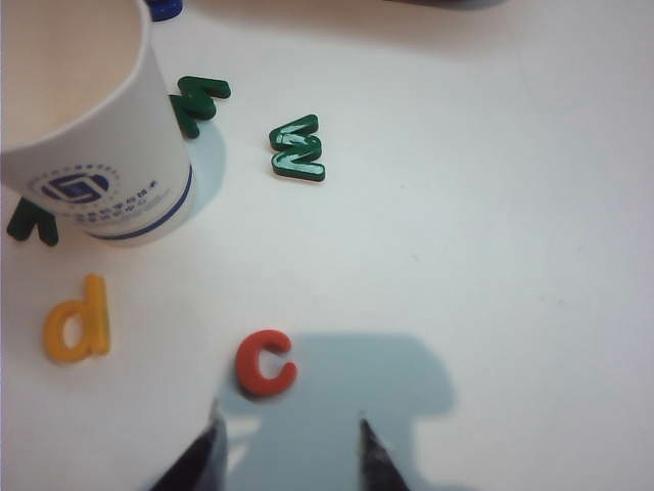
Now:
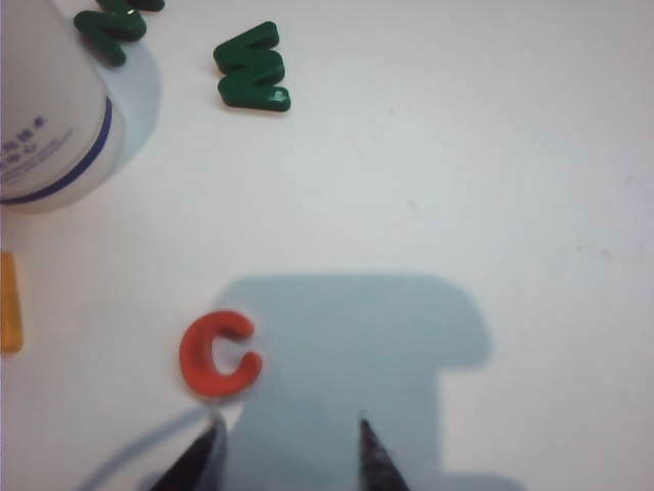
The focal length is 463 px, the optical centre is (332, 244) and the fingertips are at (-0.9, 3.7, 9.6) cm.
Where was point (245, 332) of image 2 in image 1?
[286, 347]
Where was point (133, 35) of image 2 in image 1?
[206, 115]
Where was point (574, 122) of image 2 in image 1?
[540, 198]
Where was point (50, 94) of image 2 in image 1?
[163, 165]
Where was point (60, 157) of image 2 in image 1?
[158, 208]
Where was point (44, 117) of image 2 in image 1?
[156, 180]
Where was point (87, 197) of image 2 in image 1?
[167, 237]
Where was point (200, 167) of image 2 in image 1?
[254, 220]
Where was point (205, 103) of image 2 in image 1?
[260, 172]
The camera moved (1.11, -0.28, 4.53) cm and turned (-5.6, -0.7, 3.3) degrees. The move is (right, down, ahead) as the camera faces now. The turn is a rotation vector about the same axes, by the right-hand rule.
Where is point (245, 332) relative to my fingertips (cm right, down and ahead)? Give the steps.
Match in image 1: (286, 347)
Lens distortion: small
Corrected for the turn = (286, 347) rotated by (5.6, 0.7, -3.3) degrees = (297, 303)
Shift in x = 297 - 245 = 52 px
Pixels from centre = 297 - 332 = -35 px
Depth = (focal length · move right - pixels from centre · move ahead) / shift = (463 · 1.11 - (-35) · 4.53) / 52 = (513.93 - (-158.55)) / 52 = 672.48 / 52 = 12.9 cm
Right of the camera = (x - centre x) · depth / focal length = (245 - 332) · 12.9 / 463 = -2.4 cm
Down from the camera = (y - centre y) · depth / focal length = (332 - 244) · 12.9 / 463 = 2.5 cm
Offset = (right, down, depth) - fingertips = (-2.4, 2.5, 12.9) - (-0.9, 3.7, 9.6) = (-1.5, -1.2, 3.3) cm
Between the fingers? no
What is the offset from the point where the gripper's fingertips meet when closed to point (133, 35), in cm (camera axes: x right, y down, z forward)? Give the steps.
Match in image 1: (206, 115)
Lens distortion: small
Corrected for the turn = (206, 115) rotated by (5.6, 0.7, -3.3) degrees = (199, 73)
Shift in x = 199 - 133 = 66 px
Pixels from centre = 199 - 332 = -133 px
Depth = (focal length · move right - pixels from centre · move ahead) / shift = (463 · 1.11 - (-133) · 4.53) / 66 = (513.93 - (-602.49)) / 66 = 1116.42 / 66 = 16.9 cm
Right of the camera = (x - centre x) · depth / focal length = (133 - 332) · 16.9 / 463 = -7.3 cm
Down from the camera = (y - centre y) · depth / focal length = (35 - 244) · 16.9 / 463 = -7.6 cm
Offset = (right, down, depth) - fingertips = (-7.3, -7.6, 16.9) - (-0.9, 3.7, 9.6) = (-6.4, -11.3, 7.3) cm
Between the fingers? no
